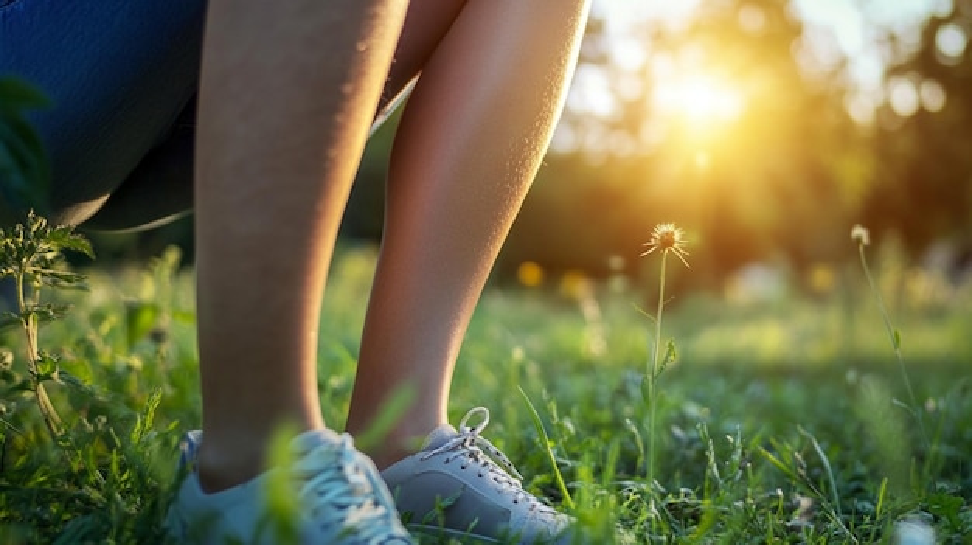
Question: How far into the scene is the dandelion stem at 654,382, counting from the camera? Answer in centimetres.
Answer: The dandelion stem at 654,382 sits about 145.3 cm away.

